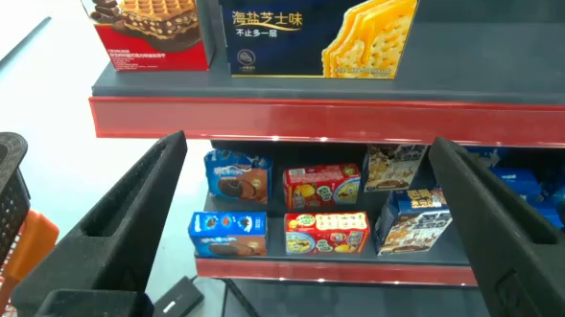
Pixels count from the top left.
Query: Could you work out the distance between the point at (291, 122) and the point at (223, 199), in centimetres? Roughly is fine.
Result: 39 cm
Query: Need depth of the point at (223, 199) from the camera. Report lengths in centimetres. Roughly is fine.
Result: 63 cm
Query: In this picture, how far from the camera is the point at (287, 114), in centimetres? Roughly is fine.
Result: 28 cm
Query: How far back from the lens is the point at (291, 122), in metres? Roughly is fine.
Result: 0.28 m
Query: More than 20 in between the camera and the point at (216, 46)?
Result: no
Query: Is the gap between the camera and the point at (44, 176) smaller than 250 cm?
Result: yes
